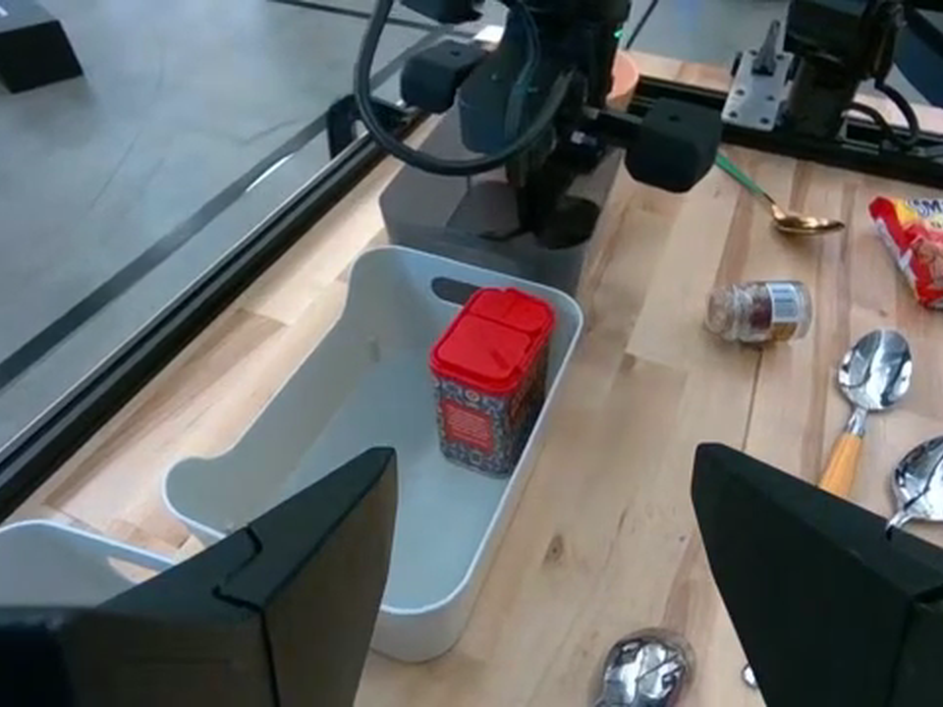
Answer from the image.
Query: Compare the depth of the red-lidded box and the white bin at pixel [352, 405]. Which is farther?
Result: the white bin
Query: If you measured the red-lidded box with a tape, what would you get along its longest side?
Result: about 9.9 cm
